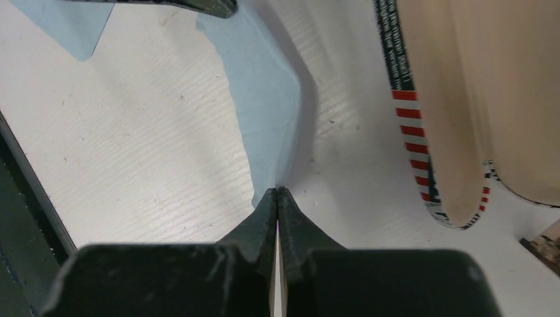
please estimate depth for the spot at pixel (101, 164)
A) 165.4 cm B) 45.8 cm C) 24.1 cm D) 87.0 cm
C
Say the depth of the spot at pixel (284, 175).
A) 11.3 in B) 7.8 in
B
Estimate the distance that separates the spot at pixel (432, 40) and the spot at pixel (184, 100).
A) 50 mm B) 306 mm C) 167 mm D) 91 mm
C
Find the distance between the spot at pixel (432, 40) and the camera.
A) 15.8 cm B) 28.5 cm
A
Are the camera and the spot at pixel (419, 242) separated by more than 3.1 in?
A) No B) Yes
B
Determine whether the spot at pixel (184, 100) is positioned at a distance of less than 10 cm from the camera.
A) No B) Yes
A
